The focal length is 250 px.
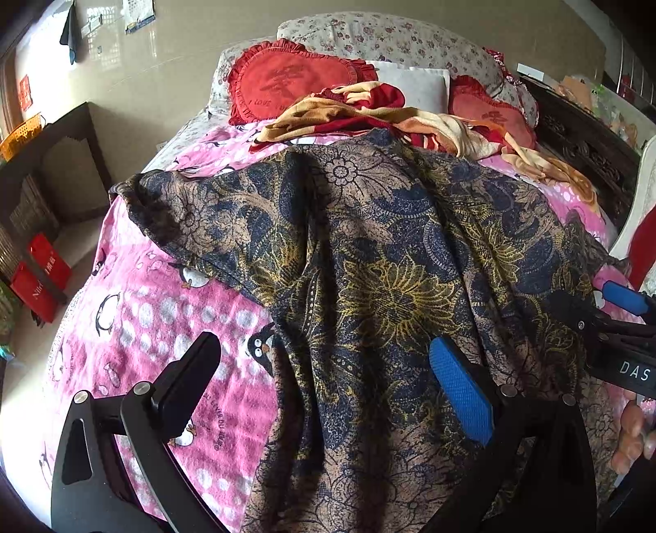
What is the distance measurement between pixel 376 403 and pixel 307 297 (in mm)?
95

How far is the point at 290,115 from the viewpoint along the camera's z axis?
1.016ft

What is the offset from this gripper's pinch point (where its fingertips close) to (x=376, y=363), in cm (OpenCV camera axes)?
(3.8, 3.4, 4.2)

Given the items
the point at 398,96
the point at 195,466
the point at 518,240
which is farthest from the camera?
the point at 398,96

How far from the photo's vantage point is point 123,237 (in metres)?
0.26

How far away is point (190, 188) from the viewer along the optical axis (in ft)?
0.76

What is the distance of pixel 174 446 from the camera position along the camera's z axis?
0.13 m

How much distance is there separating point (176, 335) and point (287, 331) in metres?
0.10

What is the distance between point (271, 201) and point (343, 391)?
0.550 feet

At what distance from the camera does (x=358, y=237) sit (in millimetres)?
221

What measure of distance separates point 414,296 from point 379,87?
0.33 m

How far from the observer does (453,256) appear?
20.4 centimetres

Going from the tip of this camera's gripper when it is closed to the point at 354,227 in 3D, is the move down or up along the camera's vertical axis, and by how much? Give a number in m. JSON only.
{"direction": "up", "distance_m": 0.071}

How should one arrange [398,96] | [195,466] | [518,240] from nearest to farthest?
1. [195,466]
2. [518,240]
3. [398,96]

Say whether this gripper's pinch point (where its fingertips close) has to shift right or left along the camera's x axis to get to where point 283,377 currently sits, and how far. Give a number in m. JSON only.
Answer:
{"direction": "left", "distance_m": 0.028}

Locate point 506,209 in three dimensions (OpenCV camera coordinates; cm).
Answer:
(21.8, -7.1, 24.0)

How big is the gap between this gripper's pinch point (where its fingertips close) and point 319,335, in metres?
0.05

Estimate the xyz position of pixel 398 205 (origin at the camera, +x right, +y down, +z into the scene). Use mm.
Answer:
(69, -58, 222)

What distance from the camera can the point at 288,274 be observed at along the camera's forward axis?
0.20m

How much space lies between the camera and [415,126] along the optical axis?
32.6cm

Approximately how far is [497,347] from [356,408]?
12.4 cm

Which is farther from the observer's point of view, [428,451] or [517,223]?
[517,223]

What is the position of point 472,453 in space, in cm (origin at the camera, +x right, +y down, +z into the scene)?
(11.0, 13.8, 12.6)

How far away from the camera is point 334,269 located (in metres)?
0.21

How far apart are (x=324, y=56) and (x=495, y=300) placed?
2.423ft

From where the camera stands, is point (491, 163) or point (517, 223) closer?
point (517, 223)

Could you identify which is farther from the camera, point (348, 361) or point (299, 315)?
point (299, 315)
